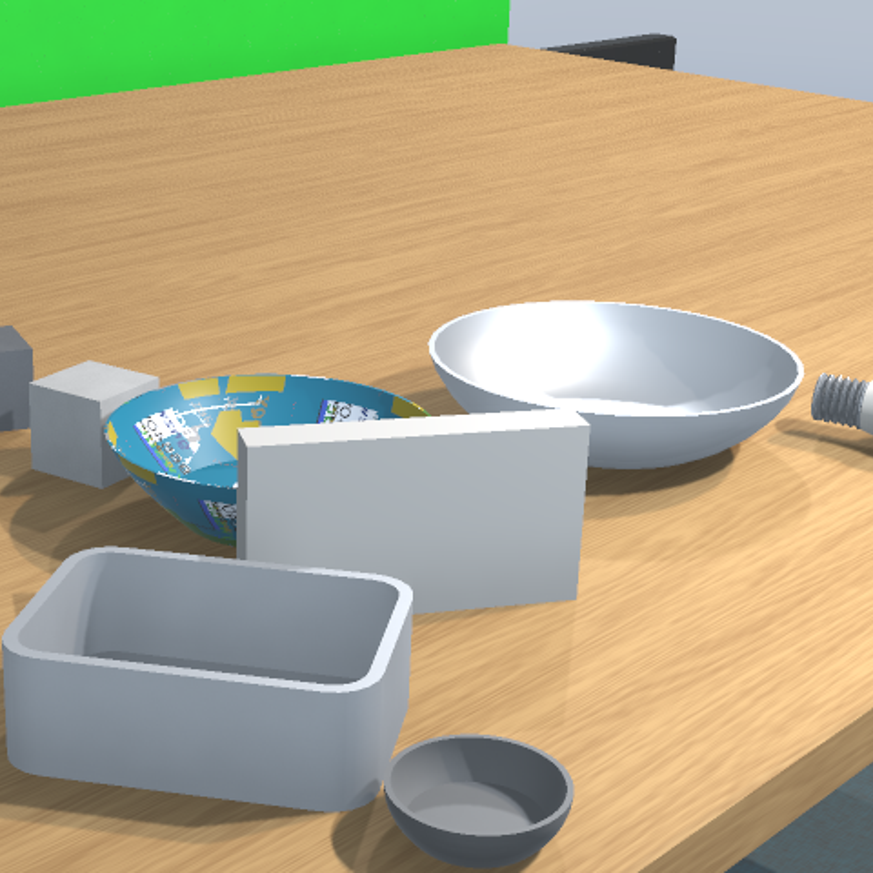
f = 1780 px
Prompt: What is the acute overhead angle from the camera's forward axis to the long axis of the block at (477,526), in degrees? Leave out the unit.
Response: 72

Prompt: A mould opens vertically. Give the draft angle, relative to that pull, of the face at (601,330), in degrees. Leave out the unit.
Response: 33

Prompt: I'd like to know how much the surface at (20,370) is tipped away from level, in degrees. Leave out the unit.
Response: 90

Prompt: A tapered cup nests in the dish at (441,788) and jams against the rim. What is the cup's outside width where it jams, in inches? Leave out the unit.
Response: 2.2

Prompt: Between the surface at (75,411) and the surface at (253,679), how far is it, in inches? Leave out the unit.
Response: 11.4

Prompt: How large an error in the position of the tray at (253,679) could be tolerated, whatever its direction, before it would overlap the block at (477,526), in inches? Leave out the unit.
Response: 1.2

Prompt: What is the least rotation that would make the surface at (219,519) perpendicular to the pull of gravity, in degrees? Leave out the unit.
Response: 50

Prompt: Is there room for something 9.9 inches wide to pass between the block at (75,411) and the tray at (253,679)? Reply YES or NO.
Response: NO

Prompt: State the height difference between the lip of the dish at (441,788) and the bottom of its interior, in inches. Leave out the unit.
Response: 0.5

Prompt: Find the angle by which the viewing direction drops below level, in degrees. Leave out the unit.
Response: 20

